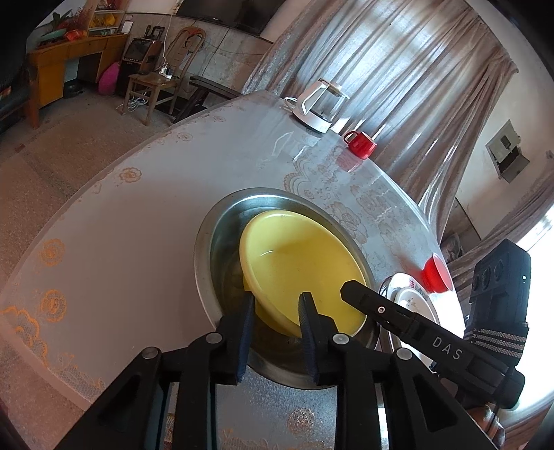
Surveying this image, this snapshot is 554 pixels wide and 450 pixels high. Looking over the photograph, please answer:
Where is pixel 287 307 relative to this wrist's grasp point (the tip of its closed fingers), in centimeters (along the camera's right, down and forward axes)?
(1.0, 1.7, 3.1)

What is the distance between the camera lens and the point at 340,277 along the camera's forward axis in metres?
0.190

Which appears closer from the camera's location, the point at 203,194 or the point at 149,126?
the point at 203,194

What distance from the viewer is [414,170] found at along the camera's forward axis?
1.540m

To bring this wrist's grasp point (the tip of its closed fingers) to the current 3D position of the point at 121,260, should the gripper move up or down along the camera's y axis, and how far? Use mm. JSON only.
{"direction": "up", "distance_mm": 19}

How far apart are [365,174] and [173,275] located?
0.658 metres

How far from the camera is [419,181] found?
5.104 feet

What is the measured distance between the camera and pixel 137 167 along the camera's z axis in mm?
197

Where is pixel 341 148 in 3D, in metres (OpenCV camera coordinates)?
(0.230, -0.324, 0.663)

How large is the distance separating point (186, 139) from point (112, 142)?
1.548 m

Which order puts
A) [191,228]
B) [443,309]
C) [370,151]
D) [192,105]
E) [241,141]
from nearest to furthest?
[191,228], [241,141], [443,309], [370,151], [192,105]

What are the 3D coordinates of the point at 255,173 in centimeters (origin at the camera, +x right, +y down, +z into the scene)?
(-2.9, -9.9, 29.9)

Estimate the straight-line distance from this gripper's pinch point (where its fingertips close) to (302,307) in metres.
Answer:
0.029

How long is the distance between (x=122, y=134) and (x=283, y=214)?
72.80 inches

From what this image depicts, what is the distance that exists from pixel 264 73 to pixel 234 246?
1.935 metres

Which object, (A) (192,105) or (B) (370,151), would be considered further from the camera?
(A) (192,105)

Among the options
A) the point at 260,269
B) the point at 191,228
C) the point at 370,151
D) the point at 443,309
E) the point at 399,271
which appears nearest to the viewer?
the point at 260,269

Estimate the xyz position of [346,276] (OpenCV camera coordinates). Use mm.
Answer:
(66, 32, 189)

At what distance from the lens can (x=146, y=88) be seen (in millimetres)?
1394

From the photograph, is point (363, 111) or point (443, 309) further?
point (363, 111)

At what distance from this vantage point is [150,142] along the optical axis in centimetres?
22.8

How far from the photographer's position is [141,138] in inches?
51.89

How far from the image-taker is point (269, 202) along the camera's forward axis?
191mm

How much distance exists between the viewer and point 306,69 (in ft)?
4.444

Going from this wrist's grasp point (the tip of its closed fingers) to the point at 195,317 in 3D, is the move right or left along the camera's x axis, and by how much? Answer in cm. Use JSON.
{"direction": "left", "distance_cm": 6.2}

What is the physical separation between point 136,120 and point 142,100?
0.409 m
